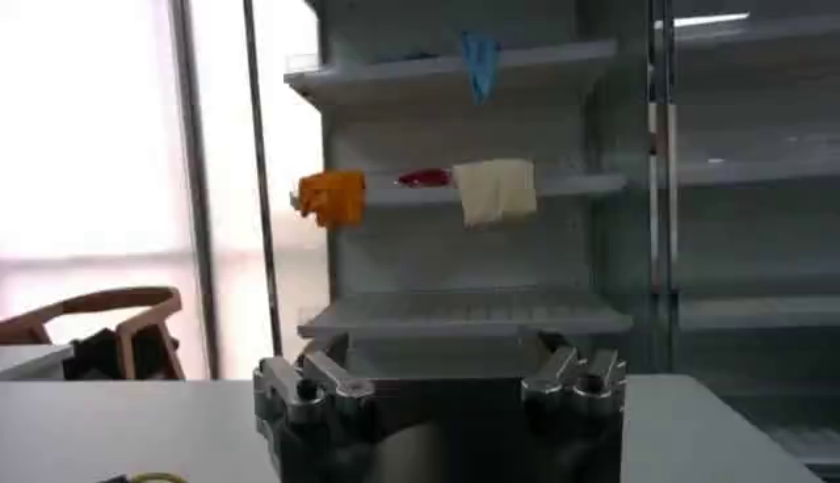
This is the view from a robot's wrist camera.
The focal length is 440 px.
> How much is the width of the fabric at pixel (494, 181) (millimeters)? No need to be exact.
189mm
